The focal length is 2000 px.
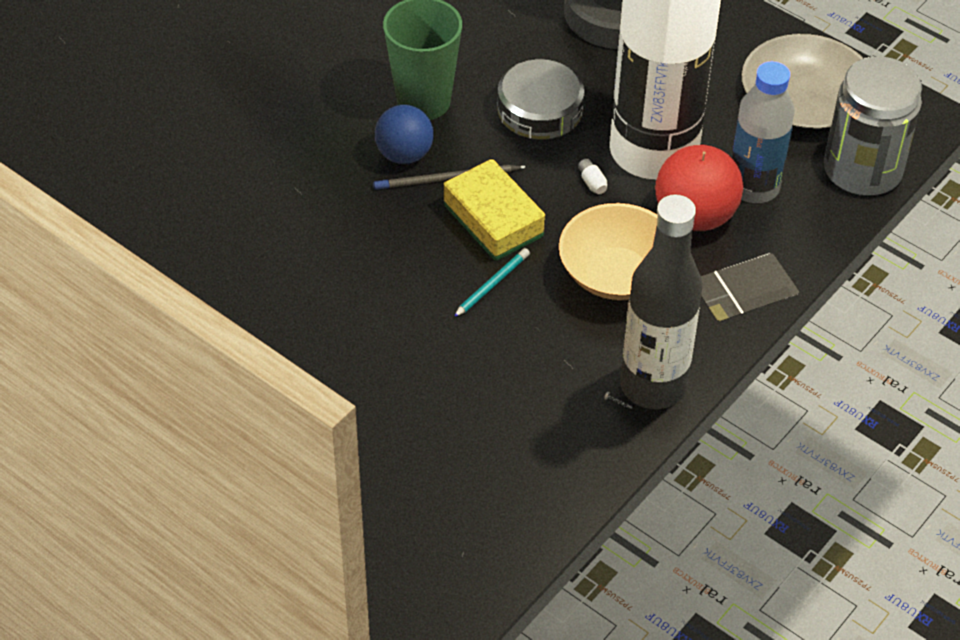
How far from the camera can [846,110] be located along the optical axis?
1.868 m

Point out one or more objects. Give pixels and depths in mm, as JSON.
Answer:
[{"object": "sponge", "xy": [494, 209], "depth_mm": 1876}, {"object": "bottle", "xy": [764, 133], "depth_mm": 1855}]

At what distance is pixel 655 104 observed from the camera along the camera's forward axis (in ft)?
6.132

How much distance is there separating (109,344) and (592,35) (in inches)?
35.29

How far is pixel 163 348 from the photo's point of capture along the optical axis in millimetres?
1235

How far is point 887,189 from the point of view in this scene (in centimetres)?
193.0

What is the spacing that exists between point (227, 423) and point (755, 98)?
30.55 inches

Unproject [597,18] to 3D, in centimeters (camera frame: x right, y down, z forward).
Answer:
(12.0, -30.7, 203.9)

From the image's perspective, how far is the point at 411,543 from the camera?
1.681 metres

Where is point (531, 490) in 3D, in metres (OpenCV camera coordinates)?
(0.044, 0.146, 1.717)

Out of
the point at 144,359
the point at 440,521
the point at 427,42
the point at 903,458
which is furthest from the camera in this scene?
the point at 903,458

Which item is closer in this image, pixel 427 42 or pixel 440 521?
pixel 440 521

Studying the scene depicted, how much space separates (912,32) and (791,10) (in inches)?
7.86

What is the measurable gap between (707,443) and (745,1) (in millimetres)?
815

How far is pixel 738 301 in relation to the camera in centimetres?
185.0

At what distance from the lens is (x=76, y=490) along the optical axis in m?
1.510

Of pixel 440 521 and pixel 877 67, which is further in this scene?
pixel 877 67

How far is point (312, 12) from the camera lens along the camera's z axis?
2.091 meters
